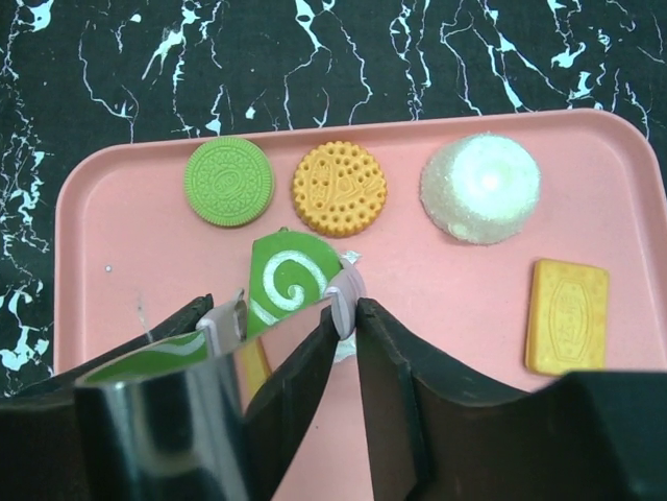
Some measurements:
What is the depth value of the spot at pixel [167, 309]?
Around 22.3 cm

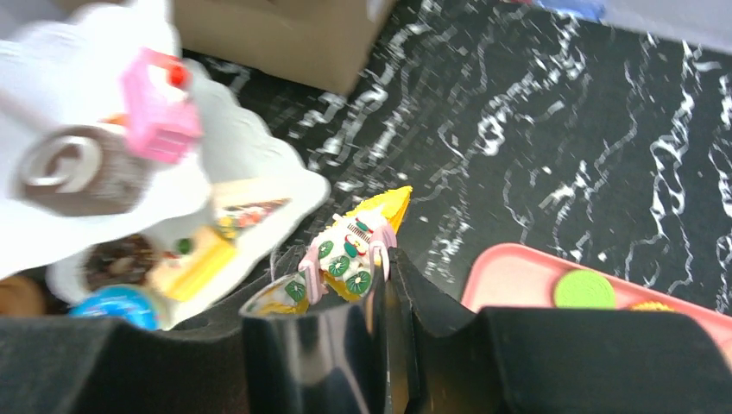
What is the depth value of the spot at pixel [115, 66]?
Around 26.0 cm

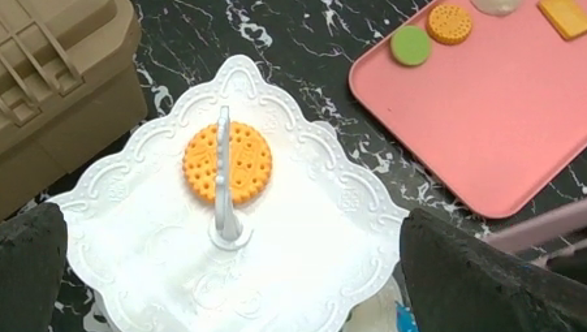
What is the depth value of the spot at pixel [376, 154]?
Around 58.8 cm

